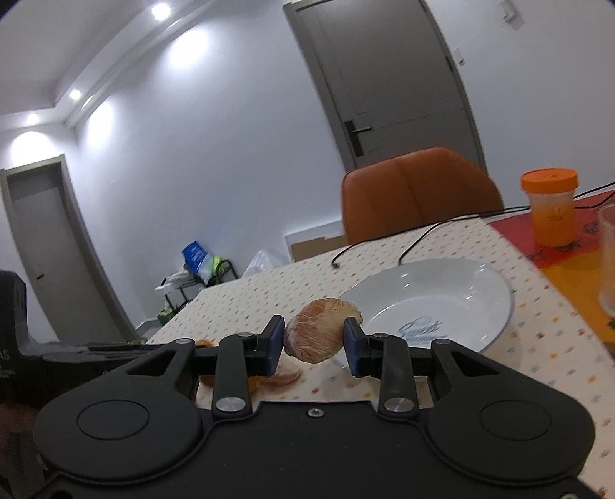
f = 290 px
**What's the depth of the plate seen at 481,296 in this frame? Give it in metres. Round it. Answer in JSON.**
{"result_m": 0.28}

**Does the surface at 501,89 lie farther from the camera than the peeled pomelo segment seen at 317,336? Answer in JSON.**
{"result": true}

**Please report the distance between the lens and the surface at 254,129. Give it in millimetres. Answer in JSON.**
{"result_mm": 1725}

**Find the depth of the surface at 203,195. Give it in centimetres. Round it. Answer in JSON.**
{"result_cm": 195}

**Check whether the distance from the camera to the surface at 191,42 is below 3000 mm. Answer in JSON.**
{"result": true}

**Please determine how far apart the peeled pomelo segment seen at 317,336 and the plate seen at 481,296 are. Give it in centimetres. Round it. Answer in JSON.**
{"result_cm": 24}

